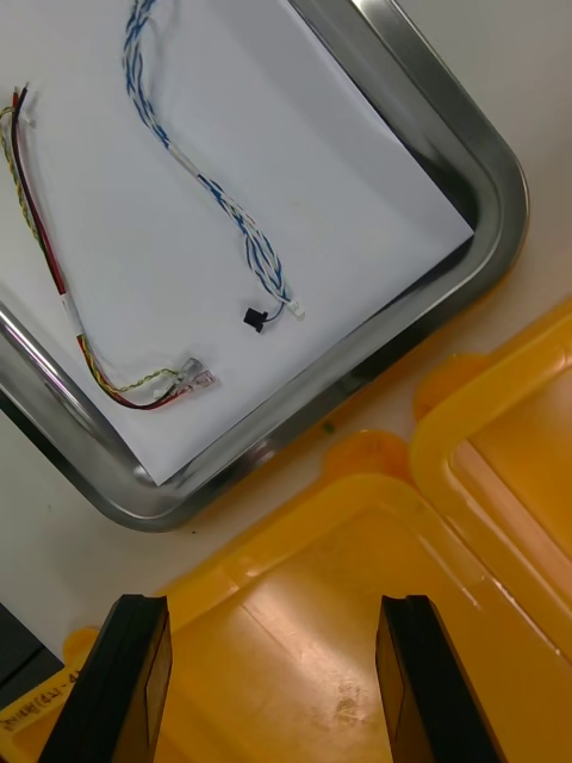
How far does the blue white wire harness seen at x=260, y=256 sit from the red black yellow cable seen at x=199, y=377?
About 0.072 meters apart.
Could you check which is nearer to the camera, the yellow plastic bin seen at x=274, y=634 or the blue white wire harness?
Pretty sure it's the blue white wire harness.
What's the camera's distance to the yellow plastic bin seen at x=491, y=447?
0.237 meters.
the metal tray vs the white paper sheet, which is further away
Looks like the white paper sheet.
